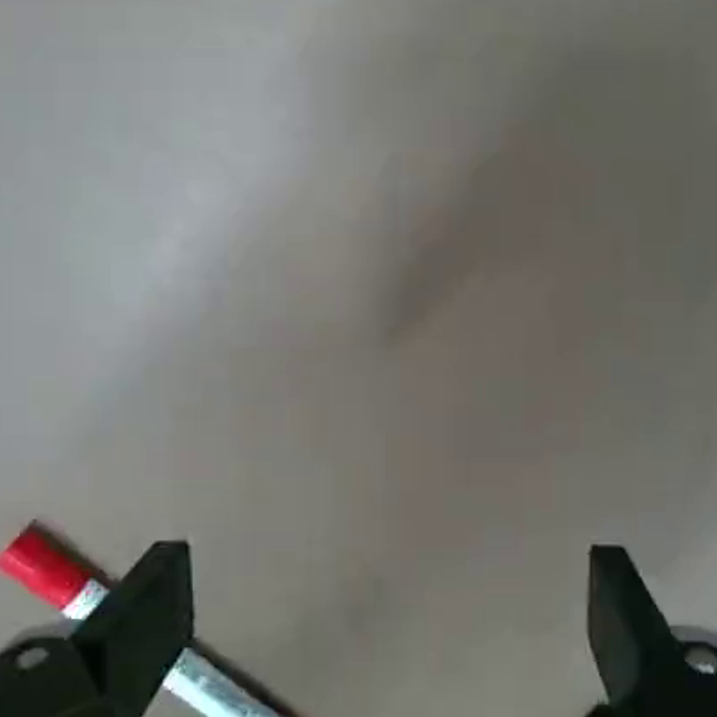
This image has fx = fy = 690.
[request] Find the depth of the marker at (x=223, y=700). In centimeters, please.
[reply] 27.3 cm
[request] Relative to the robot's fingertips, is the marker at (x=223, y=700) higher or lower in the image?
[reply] lower
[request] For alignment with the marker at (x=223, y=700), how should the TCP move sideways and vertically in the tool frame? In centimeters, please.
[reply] 7.6 cm to the left, 11.1 cm down
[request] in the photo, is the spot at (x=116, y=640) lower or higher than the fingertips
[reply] lower
